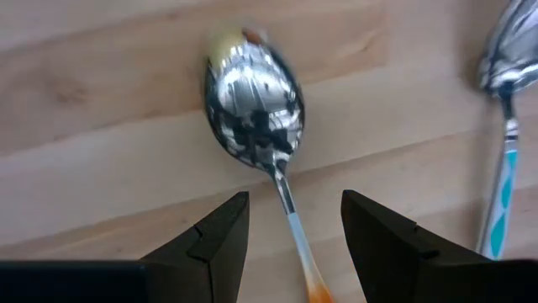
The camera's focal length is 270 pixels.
Input: If I'm looking through this camera, how far away is the spoon at (255,108)?
1: 5.2 centimeters 2: 17.4 centimeters 3: 7.8 centimeters 4: 11.6 centimeters
Output: 4
Input: How far left/right must the TCP travel to sit in line with the spoon at (255,108)?
Output: 1.7 centimeters left
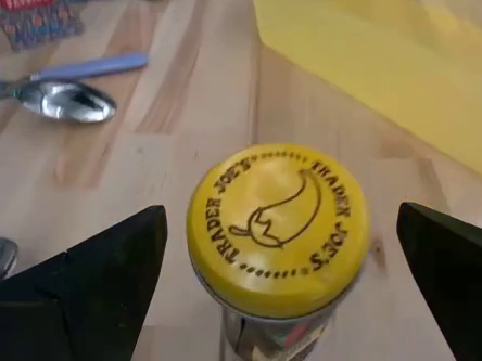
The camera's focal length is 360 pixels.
Input: If I'm looking through this camera, how far away is the yellow lid?
1: 40.1 centimeters 2: 8.9 centimeters 3: 24.3 centimeters 4: 14.7 centimeters
Output: 2
Input: How far left/right must the TCP travel to sit in line with the yellow lid?
Output: 0.5 centimeters left
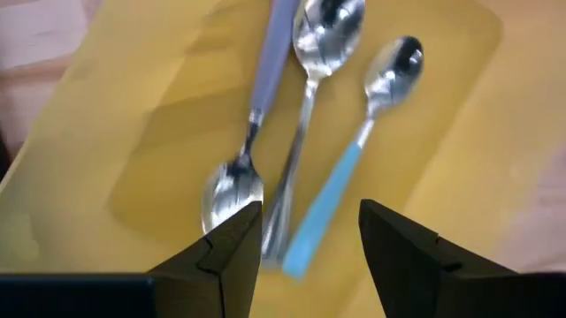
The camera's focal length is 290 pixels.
Input: If I'm looking through this camera, how far away is the silver spoon at (234,185)?
1: 15.9 centimeters 2: 8.8 centimeters 3: 28.9 centimeters
Output: 1
Input: How far left/right must the TCP travel to sit in line with the silver spoon at (234,185)?
1: 3.8 centimeters left 2: 3.8 centimeters right
Output: 1
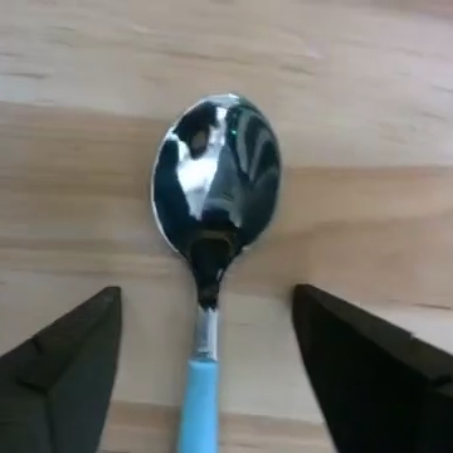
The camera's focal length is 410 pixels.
Input: If I'm looking through this camera, how far away is the light blue handle?
1: 1.1 centimeters 2: 10.9 centimeters 3: 5.1 centimeters 4: 2.4 centimeters
Output: 2
